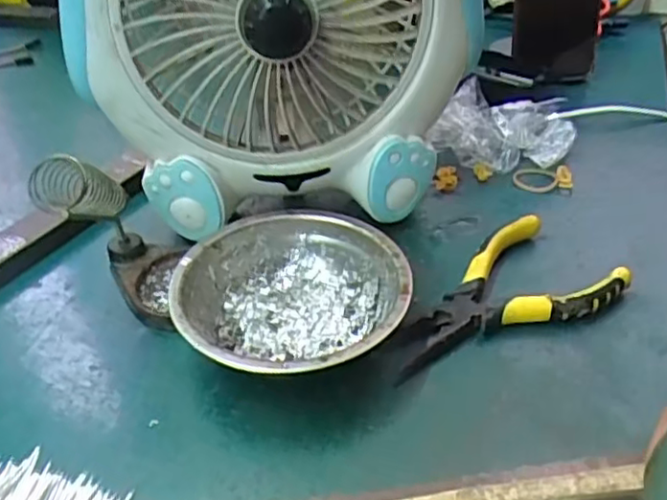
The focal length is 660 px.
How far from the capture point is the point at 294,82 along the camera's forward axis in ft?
1.291

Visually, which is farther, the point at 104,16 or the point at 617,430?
the point at 104,16

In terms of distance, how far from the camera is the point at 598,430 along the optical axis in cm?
32.3

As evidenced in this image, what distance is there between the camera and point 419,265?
1.390ft

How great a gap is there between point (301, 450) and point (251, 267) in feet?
0.406

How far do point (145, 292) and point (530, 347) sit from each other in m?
0.230

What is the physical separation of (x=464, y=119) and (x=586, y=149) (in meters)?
0.094

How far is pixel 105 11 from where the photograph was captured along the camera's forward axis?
365mm

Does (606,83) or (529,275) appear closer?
(529,275)

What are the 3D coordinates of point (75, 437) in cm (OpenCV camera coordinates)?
(-12.8, 9.3, 32.6)

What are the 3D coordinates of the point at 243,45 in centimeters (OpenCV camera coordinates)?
(-5.0, -11.5, 36.9)

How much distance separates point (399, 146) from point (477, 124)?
9.7cm

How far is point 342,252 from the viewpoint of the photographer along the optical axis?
39.6 cm

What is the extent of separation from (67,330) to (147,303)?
0.047 meters

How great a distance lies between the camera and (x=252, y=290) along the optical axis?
0.395 m

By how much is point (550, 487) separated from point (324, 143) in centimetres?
24.1

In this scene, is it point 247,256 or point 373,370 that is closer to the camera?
point 373,370

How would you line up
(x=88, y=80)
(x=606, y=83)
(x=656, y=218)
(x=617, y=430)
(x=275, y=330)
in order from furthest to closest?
(x=606, y=83)
(x=656, y=218)
(x=88, y=80)
(x=275, y=330)
(x=617, y=430)

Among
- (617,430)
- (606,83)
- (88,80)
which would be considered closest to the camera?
(617,430)

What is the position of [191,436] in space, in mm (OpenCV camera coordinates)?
(-71, 93, 329)

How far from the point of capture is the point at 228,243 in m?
0.389

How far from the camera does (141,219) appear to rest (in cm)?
44.7

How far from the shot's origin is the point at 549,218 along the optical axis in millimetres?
441
